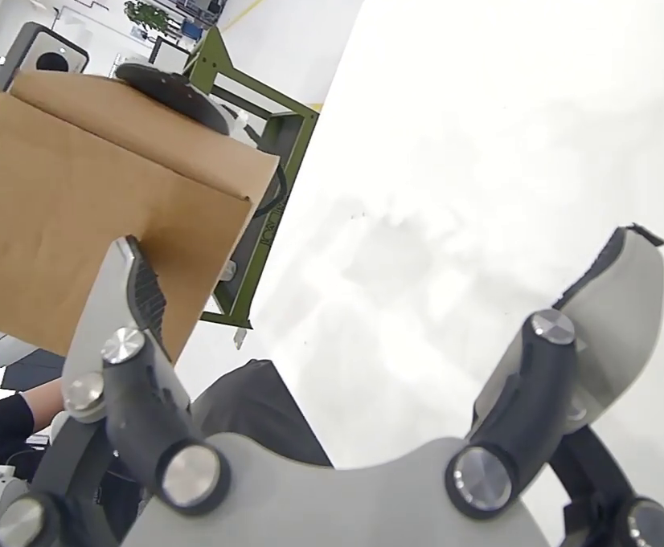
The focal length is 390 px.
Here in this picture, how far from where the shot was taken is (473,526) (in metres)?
0.058

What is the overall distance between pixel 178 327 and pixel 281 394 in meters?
0.529

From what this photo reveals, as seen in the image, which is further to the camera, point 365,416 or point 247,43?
point 247,43

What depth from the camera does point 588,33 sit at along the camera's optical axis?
0.255 metres

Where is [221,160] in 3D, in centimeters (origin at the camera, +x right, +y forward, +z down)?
(-4.5, 14.7, -4.4)

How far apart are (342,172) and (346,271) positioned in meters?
0.150

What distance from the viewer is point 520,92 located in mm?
303

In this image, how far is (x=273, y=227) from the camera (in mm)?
1089

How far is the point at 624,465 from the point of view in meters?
0.214

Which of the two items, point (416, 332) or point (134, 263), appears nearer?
point (134, 263)

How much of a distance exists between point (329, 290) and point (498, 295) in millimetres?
249

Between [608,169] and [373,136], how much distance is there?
302mm

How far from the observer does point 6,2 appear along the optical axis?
4.821 m

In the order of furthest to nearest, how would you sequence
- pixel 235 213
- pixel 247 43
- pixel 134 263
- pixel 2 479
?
pixel 247 43, pixel 2 479, pixel 235 213, pixel 134 263

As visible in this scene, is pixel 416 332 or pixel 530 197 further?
pixel 416 332

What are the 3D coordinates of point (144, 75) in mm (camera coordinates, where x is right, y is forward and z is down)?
(-89, 168, -91)

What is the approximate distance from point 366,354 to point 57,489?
0.361 metres

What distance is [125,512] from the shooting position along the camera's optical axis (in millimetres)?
731

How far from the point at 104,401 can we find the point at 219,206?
0.066 meters

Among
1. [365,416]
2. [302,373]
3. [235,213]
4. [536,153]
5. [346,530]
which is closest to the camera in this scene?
[346,530]

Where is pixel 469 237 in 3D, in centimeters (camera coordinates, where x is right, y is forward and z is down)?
(11.7, 33.0, -3.1)

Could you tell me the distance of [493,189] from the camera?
1.036 feet

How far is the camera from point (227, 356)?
7.436 ft
